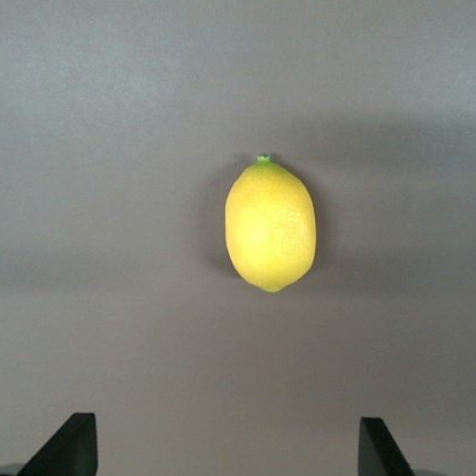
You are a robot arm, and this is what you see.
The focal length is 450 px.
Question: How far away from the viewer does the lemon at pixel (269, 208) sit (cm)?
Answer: 28.4 cm.

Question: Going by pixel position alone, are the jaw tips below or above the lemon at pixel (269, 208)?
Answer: Below.

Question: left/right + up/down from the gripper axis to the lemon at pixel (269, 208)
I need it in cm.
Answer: Right: 1.8 cm, up: 9.1 cm.

